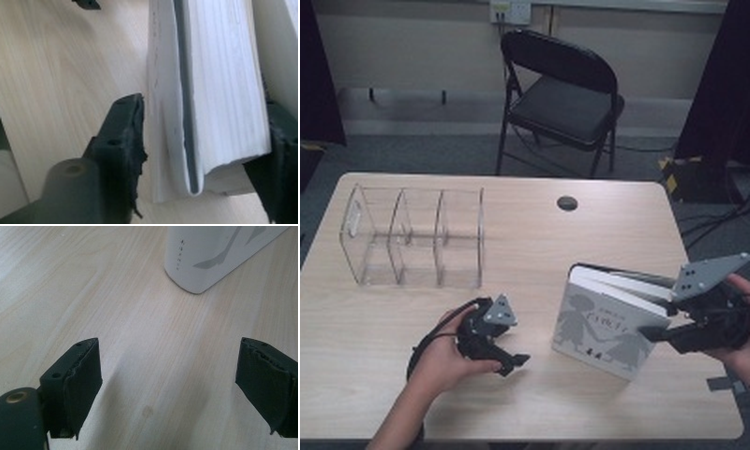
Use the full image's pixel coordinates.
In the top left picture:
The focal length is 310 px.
point-to-point distance the spot at (65,15)–the book at (214,74): 27.3 centimetres
spatial distance the spot at (297,129) to the spot at (13,30): 30.9 centimetres
camera range to the spot at (65,15): 32.1 centimetres
